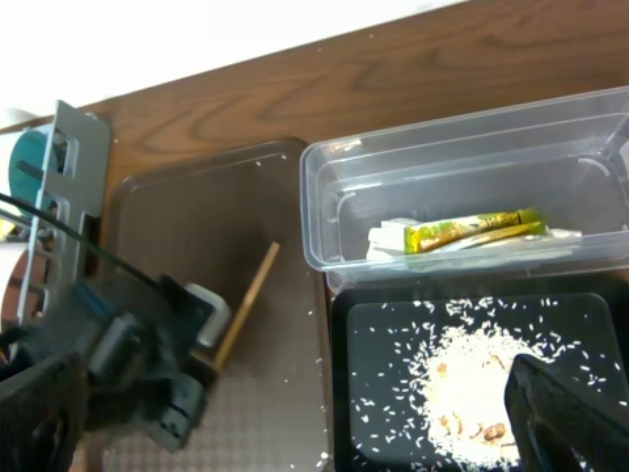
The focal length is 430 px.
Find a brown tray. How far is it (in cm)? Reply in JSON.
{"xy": [199, 214], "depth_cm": 56.3}
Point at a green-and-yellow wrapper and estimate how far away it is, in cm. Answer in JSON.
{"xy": [427, 236], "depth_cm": 42.8}
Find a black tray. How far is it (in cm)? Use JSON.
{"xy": [596, 295], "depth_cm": 39.5}
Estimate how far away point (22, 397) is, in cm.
7.5
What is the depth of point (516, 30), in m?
0.517
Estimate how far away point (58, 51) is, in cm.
59.9
